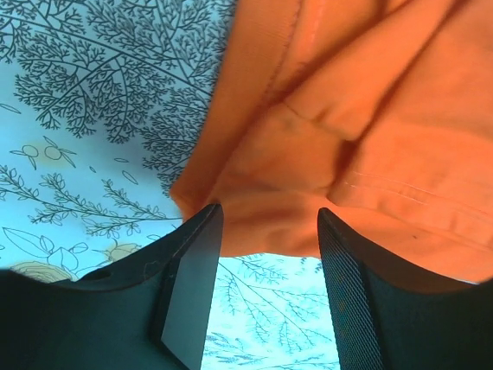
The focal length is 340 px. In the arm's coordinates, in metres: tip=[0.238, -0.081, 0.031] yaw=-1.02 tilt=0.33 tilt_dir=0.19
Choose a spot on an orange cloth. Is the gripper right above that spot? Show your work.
Orange cloth: pixel (383, 97)
Spot straight below the gripper: (264, 202)
Offset right in the image ≈ 0.046 m
Offset up in the image ≈ 0.049 m
Image right, in the arm's axes = (cos(yaw), sin(yaw)) = (cos(-1.02), sin(-1.02)) = (0.523, -0.852)
Image up, in the arm's axes = (-sin(yaw), cos(yaw)) = (0.852, 0.523)
Move = offset right × image right + offset up × image up = 0.046 × (0.523, -0.852) + 0.049 × (0.852, 0.523) = (0.066, -0.014) m
Target = tip + move = (0.238, -0.081) + (0.066, -0.014) = (0.304, -0.095) m
Length of the move = √(0.066² + (-0.014)²) = 0.067 m
Lined up (within 0.02 m)? 0.067 ≥ 0.02, so no
